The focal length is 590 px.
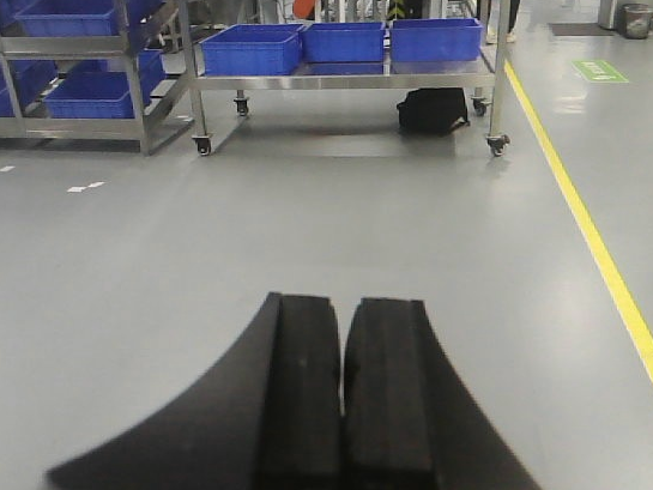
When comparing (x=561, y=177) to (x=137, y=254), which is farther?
(x=561, y=177)

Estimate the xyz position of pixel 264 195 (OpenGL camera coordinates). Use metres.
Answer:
(-0.247, 0.199, -2.370)

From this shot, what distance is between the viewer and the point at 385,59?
2.906m

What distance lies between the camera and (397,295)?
1.754 meters

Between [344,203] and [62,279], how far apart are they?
1.020 meters

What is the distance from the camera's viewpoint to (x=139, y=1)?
275.7 cm

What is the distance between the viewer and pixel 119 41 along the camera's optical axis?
2538 mm

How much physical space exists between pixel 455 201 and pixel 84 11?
6.740 ft

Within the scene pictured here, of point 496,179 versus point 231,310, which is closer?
point 231,310

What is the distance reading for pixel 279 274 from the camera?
185.6cm

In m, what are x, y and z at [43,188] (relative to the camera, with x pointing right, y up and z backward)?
(-1.182, 0.238, -2.490)

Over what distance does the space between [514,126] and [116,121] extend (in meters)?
1.974

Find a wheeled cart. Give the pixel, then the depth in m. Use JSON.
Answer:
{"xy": [342, 83], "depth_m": 2.565}

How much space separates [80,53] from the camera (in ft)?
8.472

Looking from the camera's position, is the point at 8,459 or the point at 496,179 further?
the point at 496,179

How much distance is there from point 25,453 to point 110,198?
1.278 metres

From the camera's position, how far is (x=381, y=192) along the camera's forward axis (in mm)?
2364

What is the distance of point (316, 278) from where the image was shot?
1836 millimetres
